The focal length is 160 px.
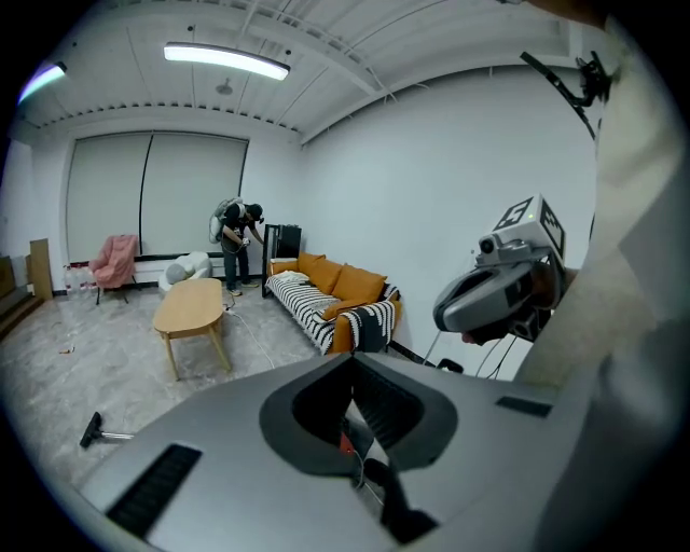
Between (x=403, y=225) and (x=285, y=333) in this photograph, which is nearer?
(x=403, y=225)

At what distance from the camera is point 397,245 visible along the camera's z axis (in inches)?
57.93

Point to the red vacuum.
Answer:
(345,441)

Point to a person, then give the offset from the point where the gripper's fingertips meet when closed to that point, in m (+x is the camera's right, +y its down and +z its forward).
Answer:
[235, 232], offset (-1.651, -0.682, 1.949)

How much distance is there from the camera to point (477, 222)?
0.962 m

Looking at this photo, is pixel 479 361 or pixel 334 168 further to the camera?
pixel 334 168

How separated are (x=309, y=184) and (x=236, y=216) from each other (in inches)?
52.37

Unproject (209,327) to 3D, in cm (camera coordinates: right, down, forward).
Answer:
(-91.5, 34.1, 85.9)

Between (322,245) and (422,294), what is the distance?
1.576m

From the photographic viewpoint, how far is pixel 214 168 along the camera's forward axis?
203.9 cm

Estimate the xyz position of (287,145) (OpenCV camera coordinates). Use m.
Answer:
(-1.159, -2.468, 2.494)

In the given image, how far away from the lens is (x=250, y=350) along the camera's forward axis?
1.223 meters

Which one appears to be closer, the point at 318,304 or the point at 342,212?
the point at 318,304

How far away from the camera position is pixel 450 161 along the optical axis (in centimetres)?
102.8

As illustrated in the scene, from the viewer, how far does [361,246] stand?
5.912ft

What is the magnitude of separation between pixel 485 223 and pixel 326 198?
200.3 centimetres

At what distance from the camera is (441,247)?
46.24 inches

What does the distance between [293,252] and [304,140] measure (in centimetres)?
214.5

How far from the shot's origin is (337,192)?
2.048 metres
